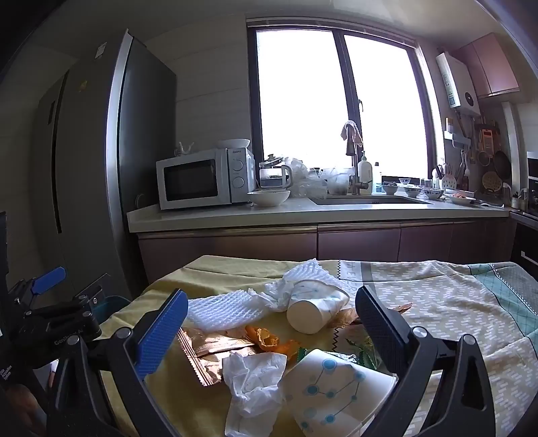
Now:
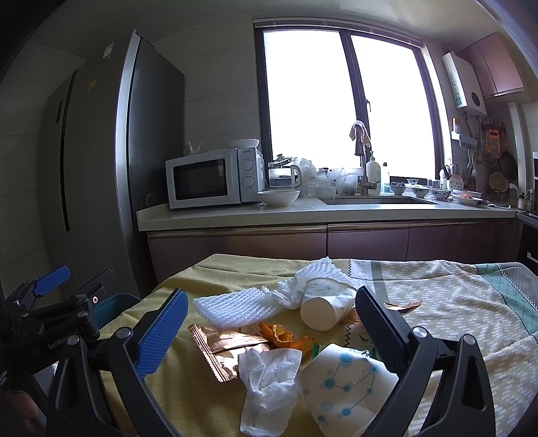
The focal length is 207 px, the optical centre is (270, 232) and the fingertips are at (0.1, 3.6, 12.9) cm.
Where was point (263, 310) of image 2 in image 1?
[249, 312]
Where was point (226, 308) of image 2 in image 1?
[212, 311]
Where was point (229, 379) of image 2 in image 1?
[213, 383]
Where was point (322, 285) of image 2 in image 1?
[309, 287]
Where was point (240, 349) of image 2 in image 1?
[225, 352]
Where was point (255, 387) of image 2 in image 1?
[239, 392]
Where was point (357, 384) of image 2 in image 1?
[341, 391]
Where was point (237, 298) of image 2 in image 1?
[224, 301]
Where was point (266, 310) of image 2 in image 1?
[252, 313]
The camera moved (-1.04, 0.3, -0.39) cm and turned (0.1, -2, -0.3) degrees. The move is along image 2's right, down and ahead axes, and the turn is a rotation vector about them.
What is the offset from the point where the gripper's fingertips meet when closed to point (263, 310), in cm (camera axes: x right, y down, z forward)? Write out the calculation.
In image 1: (249, 312)
Lens distortion: small
Without the rotation = (249, 312) rotated by (-0.1, 2, 0.3) degrees = (256, 312)
Disparity in x = 256 − 263 = -7 px, too small to triangulate
Depth ≈ 27.7 cm
Right of the camera ≈ -1.1 cm
Down from the camera ≈ 10.9 cm
From the fingertips = (right, down, depth) − fingertips = (-1.1, 10.9, 27.7) − (0.1, 3.6, 12.9) = (-1.2, 7.3, 14.8) cm
Would closing now pinch that exact spot? no
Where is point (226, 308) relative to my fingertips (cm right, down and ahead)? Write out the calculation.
In image 1: (212, 311)
Lens distortion: small
Without the rotation = (212, 311) rotated by (-0.1, 2, 0.3) degrees = (219, 310)
Disparity in x = 219 − 226 = -7 px, too small to triangulate
Depth ≈ 25.5 cm
Right of the camera ≈ -5.8 cm
Down from the camera ≈ 10.0 cm
From the fingertips = (right, down, depth) − fingertips = (-5.8, 10.0, 25.5) − (0.1, 3.6, 12.9) = (-5.9, 6.4, 12.6) cm
Would closing now pinch that exact spot? no
